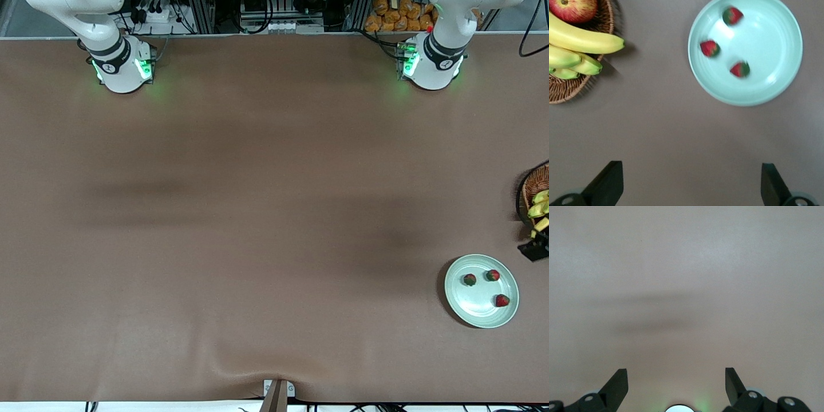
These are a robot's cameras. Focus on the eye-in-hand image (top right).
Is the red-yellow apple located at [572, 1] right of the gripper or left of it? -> Left.
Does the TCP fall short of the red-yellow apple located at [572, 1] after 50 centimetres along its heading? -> No.
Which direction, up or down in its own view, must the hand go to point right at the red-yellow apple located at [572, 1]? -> Up.
